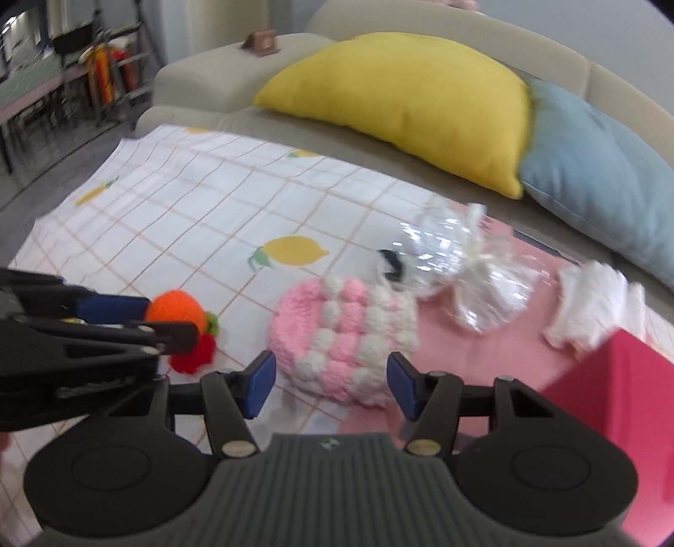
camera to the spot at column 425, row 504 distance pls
1.6in
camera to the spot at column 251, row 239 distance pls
11.4in
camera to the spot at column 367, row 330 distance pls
7.7in
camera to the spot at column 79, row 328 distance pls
3.7in
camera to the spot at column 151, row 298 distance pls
9.5in
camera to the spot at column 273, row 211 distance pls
12.4in
